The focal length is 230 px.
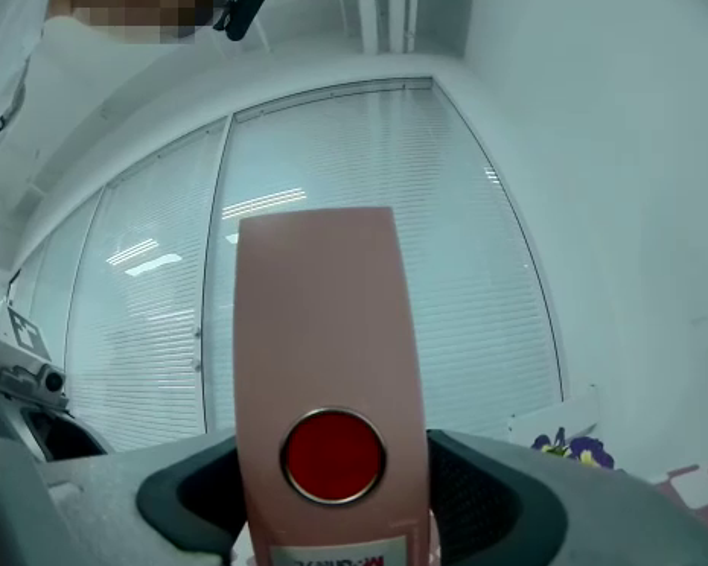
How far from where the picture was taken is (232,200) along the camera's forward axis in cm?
82.9

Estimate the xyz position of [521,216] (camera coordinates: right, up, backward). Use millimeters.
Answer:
(560, 237, -683)

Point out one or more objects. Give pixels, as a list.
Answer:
- folder (332, 332)

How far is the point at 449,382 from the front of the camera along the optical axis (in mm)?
550

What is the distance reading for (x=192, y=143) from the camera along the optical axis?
102.9cm

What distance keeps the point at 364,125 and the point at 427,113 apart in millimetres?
292

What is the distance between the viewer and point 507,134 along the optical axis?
0.802 meters

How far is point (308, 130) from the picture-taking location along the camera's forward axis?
3.054ft

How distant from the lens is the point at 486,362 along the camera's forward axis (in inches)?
21.94

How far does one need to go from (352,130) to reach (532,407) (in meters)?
1.172

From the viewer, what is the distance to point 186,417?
0.553m

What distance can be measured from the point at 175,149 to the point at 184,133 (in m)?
0.130

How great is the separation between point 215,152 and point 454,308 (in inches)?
48.20

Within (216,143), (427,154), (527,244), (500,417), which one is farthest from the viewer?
(216,143)

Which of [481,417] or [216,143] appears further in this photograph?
[216,143]

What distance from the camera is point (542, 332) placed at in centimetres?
56.2

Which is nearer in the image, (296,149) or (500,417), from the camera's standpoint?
(500,417)

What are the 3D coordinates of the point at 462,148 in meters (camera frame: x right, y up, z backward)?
(0.423, 0.540, -0.822)
